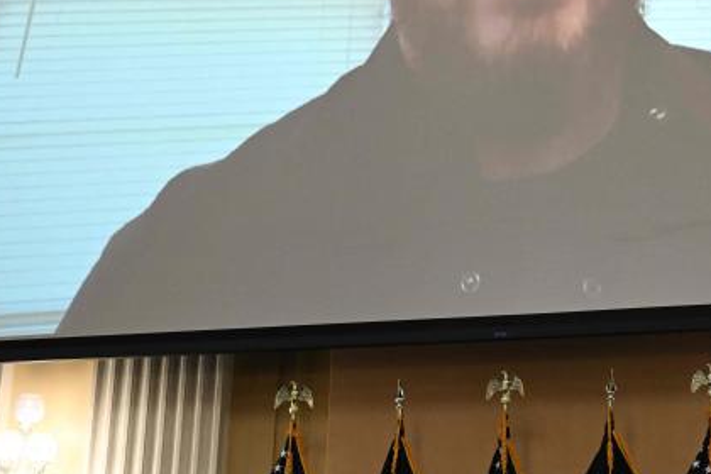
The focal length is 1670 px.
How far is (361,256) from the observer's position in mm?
6672

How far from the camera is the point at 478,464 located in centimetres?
680

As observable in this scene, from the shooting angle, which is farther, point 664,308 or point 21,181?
point 21,181

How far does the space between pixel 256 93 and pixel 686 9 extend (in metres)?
1.82

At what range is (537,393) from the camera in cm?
682

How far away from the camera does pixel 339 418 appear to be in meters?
7.04

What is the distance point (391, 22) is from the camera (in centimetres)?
697

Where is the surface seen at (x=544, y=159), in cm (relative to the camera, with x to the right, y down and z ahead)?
(74, -30, 652)

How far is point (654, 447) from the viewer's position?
6.60m

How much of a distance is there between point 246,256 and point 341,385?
0.70 m

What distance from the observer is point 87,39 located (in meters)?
7.38

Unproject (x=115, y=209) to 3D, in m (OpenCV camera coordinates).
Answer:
(-0.99, -0.12, 7.11)

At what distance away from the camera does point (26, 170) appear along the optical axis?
288 inches

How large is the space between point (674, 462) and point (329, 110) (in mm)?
1998

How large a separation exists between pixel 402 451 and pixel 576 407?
0.72 m

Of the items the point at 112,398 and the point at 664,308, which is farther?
the point at 112,398

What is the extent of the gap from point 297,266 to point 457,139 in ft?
2.68

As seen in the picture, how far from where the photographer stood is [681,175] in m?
6.31

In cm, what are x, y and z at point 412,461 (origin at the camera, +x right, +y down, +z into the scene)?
(23, 91, 684)

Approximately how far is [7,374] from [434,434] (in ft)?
6.49
